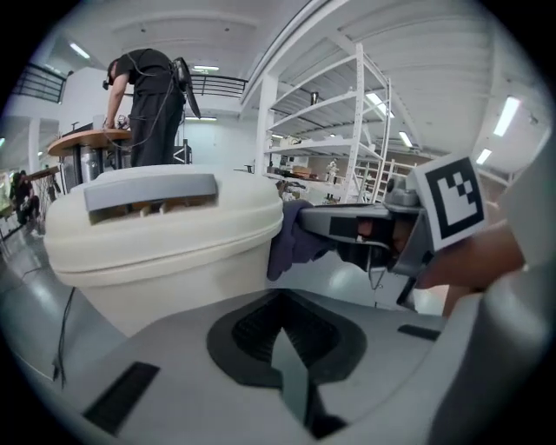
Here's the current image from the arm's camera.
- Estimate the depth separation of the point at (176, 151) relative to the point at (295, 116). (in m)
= 0.38
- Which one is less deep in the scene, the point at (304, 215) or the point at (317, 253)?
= point at (304, 215)
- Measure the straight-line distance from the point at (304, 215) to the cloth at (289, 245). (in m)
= 0.04
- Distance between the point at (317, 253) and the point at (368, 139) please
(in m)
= 1.60
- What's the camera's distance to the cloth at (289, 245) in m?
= 0.16
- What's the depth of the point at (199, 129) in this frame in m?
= 3.96
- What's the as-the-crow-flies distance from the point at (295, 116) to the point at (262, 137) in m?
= 1.03
